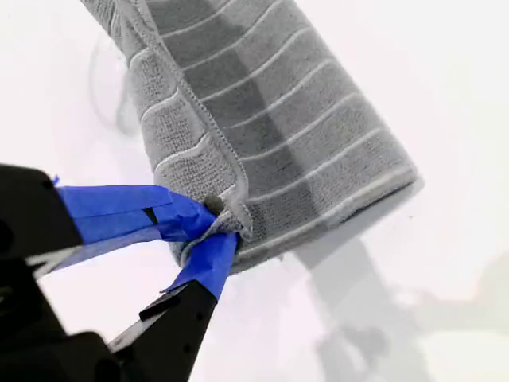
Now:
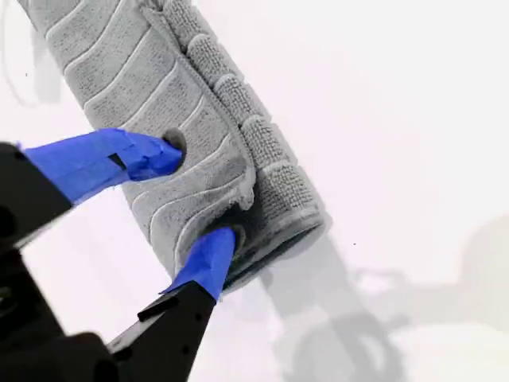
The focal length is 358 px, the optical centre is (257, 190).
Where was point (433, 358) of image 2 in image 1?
[486, 358]
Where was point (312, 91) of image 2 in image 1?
[407, 112]
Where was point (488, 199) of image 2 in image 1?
out of view
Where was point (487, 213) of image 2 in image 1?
out of view
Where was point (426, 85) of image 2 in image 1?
out of view
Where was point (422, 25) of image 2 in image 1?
out of view
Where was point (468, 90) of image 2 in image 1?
out of view
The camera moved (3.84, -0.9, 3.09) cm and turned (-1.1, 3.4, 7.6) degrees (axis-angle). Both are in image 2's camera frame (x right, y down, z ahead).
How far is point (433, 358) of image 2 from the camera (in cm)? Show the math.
Same point in image 1: (486, 358)
Lens distortion: small
Corrected for the turn = (486, 358) rotated by (1.1, -3.4, -7.6) degrees = (474, 315)
Disparity in y = 315 - 358 = -43 px
Pixels from centre = 315 - 190 = 125 px
Depth = (focal length * move down - pixels from centre * move ahead) / disparity = (358 * (-0.9) - 125 * 3.09) / (-43) = (-322.2 - 386.25) / (-43) = -708.45 / (-43) = 16.5 cm
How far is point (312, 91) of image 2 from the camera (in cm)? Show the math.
Same point in image 1: (407, 112)
Lens distortion: small
Corrected for the turn = (407, 112) rotated by (1.1, -3.4, -7.6) degrees = (372, 89)
Disparity in x = 372 - 312 = 60 px
Pixels from centre = 372 - 257 = 115 px
Depth = (focal length * move right - pixels from centre * move ahead) / disparity = (358 * 3.84 - 115 * 3.09) / 60 = (1374.72 - 355.35) / 60 = 1019.37 / 60 = 17.0 cm
